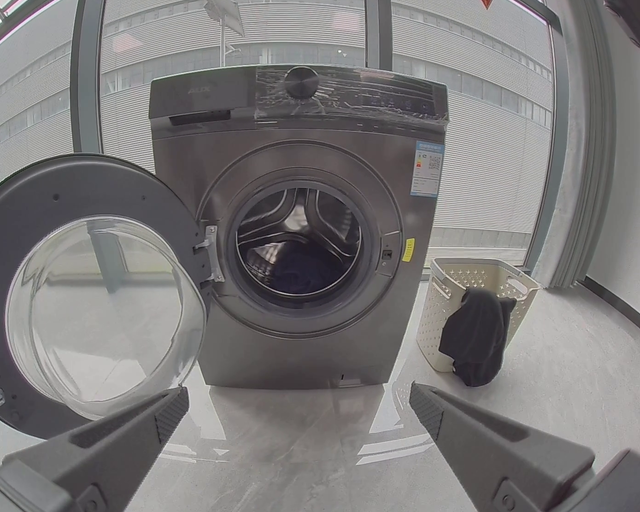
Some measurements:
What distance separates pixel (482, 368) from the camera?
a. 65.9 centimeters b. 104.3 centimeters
a.
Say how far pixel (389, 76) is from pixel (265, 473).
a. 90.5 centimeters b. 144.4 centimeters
a.
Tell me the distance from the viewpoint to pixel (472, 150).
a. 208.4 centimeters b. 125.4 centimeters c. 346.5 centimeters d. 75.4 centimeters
b.
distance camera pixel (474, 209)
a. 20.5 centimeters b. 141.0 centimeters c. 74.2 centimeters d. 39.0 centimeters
b.
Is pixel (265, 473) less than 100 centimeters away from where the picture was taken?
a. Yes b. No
a.
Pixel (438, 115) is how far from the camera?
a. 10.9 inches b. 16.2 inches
b.
